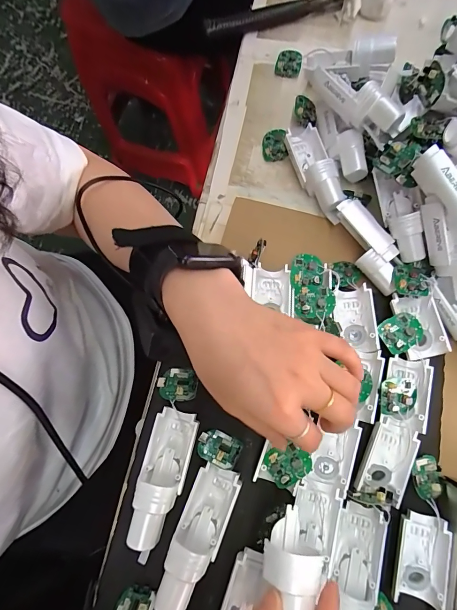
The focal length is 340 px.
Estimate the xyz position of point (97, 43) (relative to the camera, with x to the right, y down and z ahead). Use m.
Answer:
(-0.277, -0.566, 0.767)

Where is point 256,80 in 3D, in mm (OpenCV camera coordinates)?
(35, -259, 391)

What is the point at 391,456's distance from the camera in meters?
0.27

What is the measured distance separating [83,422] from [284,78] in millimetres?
436

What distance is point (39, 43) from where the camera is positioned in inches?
54.34

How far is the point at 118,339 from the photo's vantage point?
43.7 cm

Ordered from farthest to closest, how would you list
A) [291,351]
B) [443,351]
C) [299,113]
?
1. [299,113]
2. [443,351]
3. [291,351]

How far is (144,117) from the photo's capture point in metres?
1.29

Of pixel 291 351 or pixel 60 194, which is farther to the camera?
pixel 60 194

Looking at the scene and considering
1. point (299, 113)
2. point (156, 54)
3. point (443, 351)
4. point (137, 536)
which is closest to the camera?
point (137, 536)

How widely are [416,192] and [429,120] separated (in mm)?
63

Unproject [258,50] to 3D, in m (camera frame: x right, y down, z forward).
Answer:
(0.039, -0.302, 0.402)

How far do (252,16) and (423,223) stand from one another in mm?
333

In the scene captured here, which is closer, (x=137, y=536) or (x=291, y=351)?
(x=291, y=351)

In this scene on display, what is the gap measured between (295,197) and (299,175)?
0.02m

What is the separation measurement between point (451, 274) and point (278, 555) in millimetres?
244

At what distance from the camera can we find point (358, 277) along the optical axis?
1.028 feet

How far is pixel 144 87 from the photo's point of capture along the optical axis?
2.707 feet

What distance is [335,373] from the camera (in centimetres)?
21.5

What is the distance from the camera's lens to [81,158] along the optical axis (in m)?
0.31

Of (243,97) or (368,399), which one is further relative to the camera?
(243,97)

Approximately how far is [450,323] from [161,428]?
0.857 ft

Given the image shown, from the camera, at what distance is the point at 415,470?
0.25 meters
